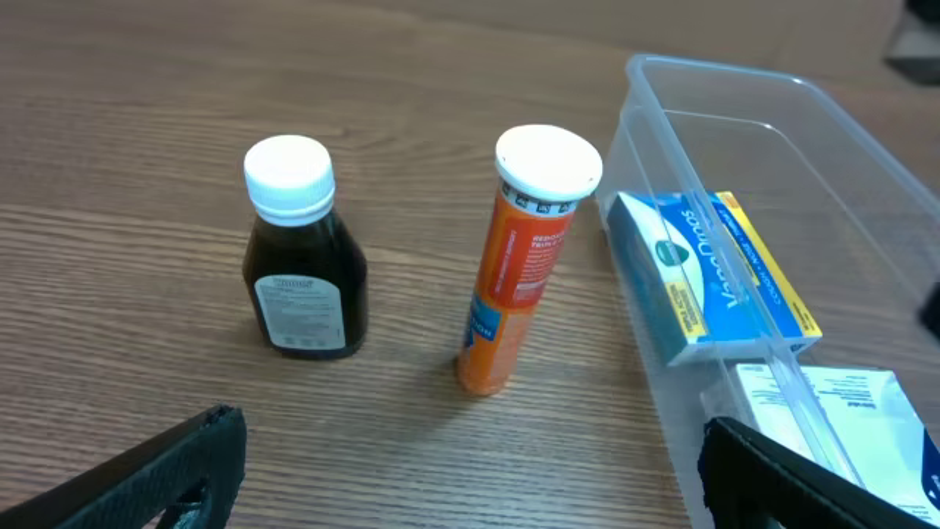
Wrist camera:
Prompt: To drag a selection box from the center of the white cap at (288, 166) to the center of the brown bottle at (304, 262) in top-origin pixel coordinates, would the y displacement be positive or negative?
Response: positive

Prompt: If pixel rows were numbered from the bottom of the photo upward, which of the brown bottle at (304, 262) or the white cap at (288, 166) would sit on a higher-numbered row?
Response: the white cap

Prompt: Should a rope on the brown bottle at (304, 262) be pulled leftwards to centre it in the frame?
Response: no

